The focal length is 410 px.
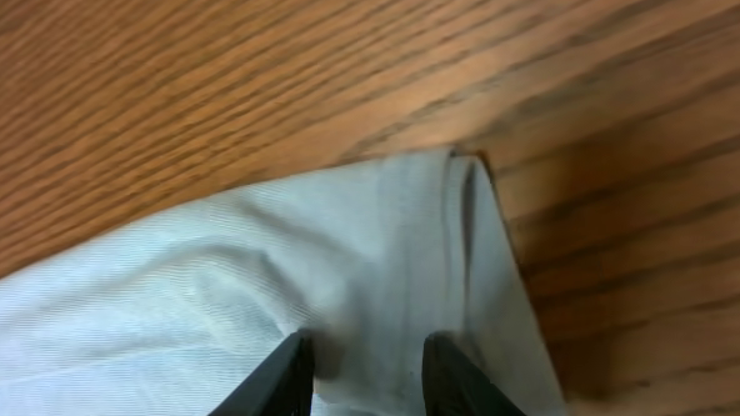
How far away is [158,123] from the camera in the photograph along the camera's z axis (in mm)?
122

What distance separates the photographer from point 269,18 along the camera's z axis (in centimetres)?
10.6

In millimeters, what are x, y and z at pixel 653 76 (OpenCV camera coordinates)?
(57, -26, 81)

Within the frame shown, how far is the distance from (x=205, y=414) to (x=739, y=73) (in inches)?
6.35

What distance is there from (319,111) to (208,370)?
87 mm

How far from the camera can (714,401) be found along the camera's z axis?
84mm

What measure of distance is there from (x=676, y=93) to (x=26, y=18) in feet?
0.621

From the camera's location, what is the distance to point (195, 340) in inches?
4.86

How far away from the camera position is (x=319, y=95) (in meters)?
0.104

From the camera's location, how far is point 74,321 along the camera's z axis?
0.143 m

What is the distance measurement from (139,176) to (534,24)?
119 mm

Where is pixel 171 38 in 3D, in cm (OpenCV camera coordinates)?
(-5.8, -5.0, 11.7)

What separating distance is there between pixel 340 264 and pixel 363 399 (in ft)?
0.118

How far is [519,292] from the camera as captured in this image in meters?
0.093

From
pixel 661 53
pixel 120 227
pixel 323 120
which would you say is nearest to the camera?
pixel 661 53

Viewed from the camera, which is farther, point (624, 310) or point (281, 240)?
point (281, 240)

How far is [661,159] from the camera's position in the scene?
0.082 m

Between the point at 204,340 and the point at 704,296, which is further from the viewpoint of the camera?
the point at 204,340

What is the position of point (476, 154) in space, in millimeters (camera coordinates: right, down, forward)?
(24, -12, 93)

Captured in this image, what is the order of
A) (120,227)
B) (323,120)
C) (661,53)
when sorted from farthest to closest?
(120,227) → (323,120) → (661,53)

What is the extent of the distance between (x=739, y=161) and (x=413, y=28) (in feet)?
0.234

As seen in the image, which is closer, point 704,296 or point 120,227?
point 704,296

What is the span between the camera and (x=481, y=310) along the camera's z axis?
3.74 inches
